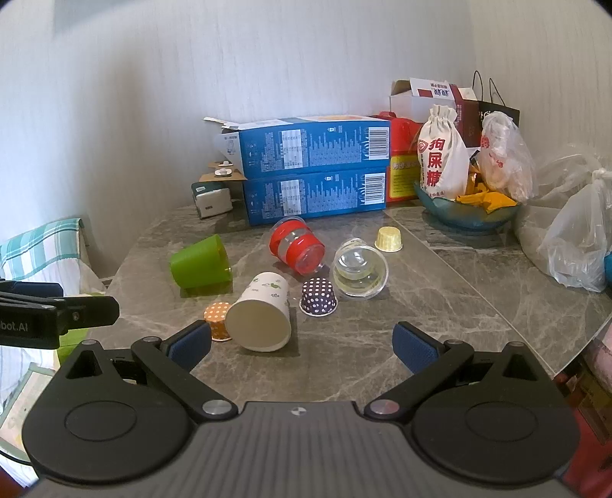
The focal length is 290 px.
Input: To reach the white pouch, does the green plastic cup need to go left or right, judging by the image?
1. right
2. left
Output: 1. right
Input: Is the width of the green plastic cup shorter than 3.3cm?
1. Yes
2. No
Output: 2. No
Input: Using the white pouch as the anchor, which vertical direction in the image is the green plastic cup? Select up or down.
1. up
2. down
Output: 2. down
